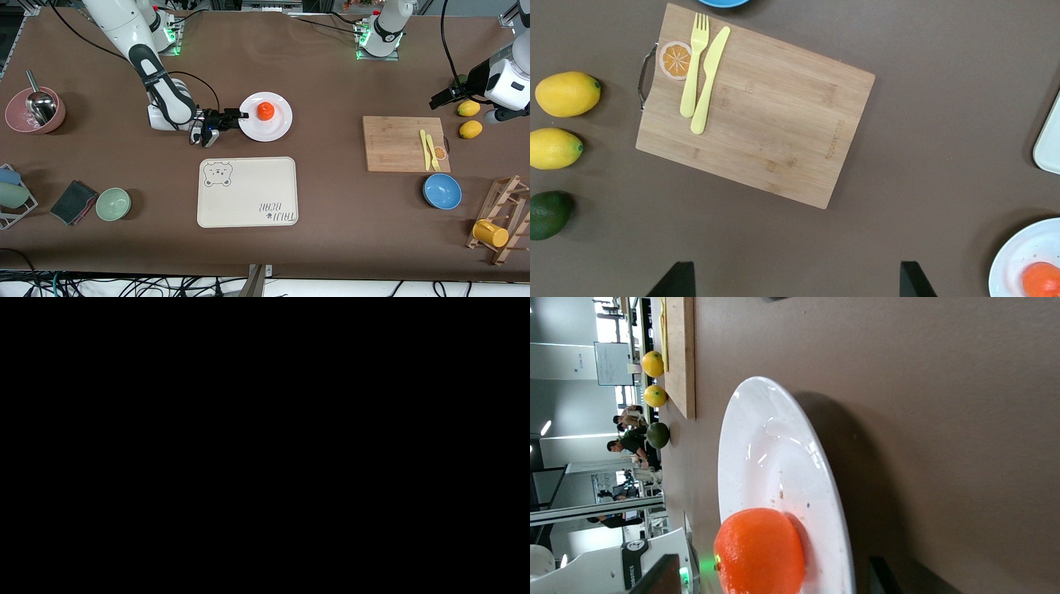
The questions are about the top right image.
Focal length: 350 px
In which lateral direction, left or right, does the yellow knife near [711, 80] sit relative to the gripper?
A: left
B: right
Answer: A
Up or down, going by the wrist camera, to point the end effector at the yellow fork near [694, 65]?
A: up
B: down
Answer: A
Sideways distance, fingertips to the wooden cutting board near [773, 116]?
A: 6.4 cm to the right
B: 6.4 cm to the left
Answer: B
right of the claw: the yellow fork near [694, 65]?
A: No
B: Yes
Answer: A
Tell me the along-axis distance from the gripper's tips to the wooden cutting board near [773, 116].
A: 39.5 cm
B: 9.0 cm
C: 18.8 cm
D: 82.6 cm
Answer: A
